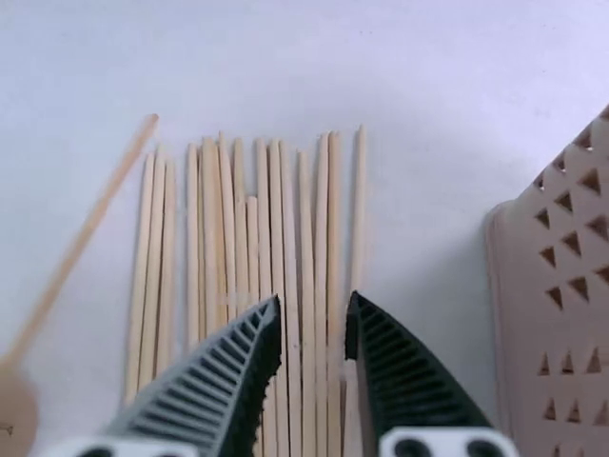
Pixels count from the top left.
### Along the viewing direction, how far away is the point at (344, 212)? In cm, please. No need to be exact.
22 cm.

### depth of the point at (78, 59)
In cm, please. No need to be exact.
Roughly 24 cm from the viewpoint.

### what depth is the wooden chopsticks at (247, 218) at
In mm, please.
That's 222 mm.

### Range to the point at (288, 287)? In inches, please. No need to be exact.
The point at (288, 287) sits about 8 in away.

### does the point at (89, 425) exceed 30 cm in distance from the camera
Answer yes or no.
No.

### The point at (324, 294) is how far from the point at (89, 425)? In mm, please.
My estimate is 122 mm.

